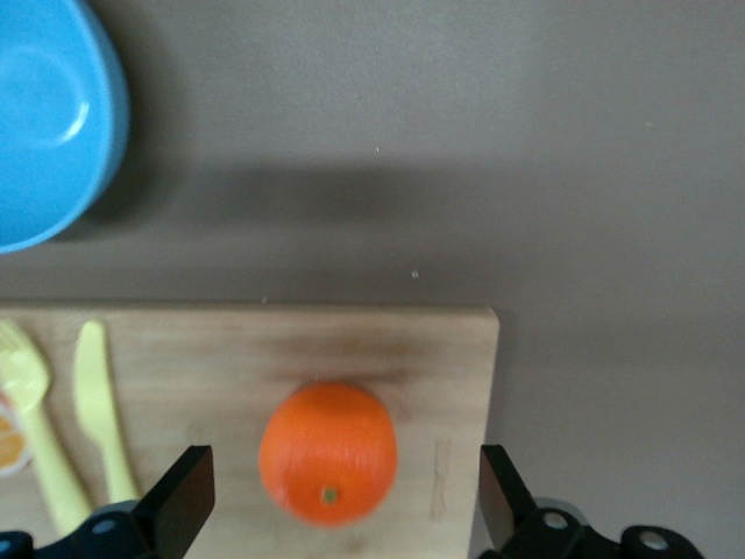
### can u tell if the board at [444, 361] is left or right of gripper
Right, as far as I can tell.

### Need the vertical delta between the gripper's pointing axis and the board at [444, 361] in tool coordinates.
Just 0.8 cm up.

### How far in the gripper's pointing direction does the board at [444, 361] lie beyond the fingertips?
That'd be 10.0 cm.

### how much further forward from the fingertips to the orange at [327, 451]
About 5.5 cm along the axis.

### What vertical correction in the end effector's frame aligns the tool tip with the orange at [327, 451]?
It's 2.5 cm down.

